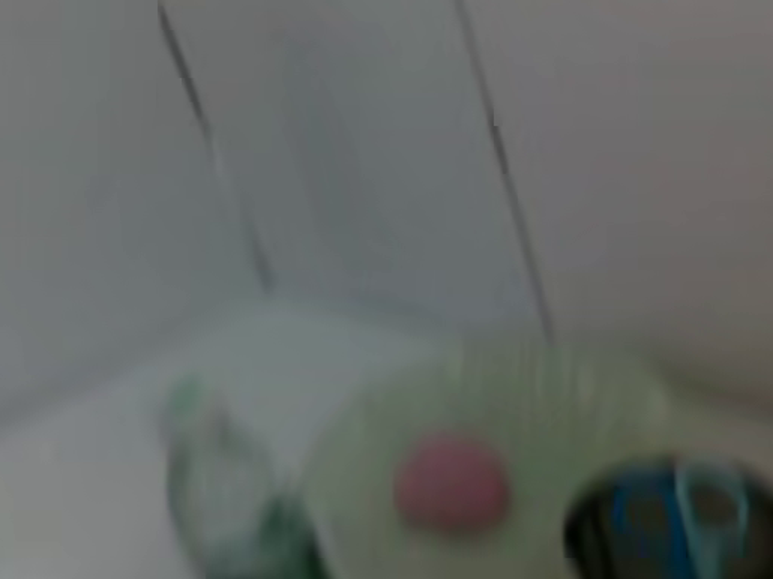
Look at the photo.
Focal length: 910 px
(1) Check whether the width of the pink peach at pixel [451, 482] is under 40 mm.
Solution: nope
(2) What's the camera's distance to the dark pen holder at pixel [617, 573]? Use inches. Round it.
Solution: about 13 in
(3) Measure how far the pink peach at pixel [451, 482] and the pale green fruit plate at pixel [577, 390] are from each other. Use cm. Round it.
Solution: about 12 cm
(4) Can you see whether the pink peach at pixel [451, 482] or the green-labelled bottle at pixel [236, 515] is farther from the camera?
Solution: the pink peach
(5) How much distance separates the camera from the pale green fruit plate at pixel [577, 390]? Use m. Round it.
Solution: about 0.57 m
